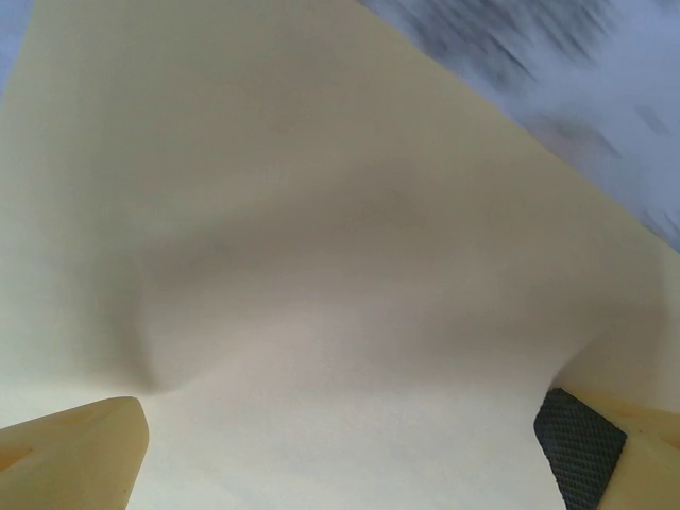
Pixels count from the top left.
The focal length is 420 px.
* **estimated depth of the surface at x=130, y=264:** 9.1 centimeters
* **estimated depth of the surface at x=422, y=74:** 7.3 centimeters
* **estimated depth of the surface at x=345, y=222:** 8.3 centimeters
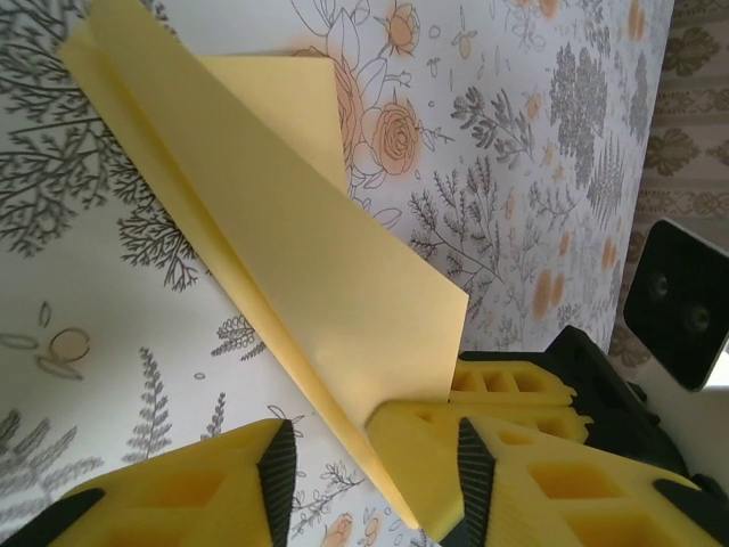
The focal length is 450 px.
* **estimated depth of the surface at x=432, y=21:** 17.5 centimeters
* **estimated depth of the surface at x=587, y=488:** 6.9 centimeters
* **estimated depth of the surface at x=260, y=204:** 10.5 centimeters
